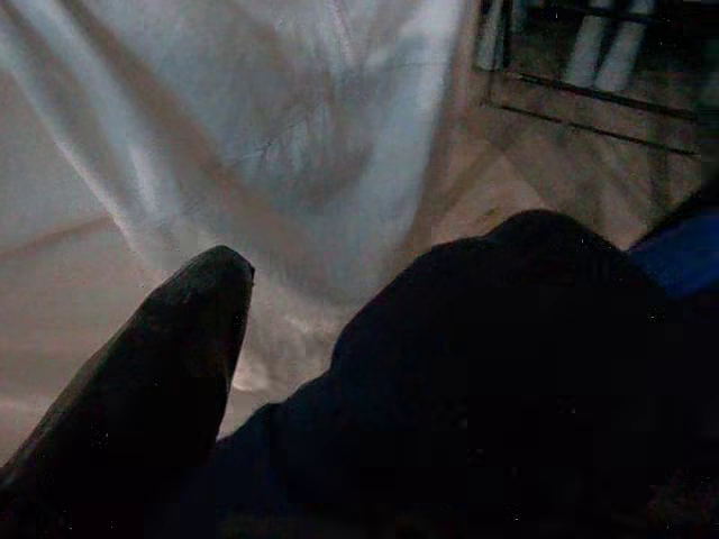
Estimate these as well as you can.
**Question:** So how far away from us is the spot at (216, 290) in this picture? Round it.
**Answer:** 3 inches

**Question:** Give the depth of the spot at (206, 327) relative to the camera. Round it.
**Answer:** 3 inches

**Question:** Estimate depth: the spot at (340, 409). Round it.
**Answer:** 3 inches

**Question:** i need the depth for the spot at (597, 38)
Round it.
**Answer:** 39 inches

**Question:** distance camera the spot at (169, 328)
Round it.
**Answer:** 3 inches

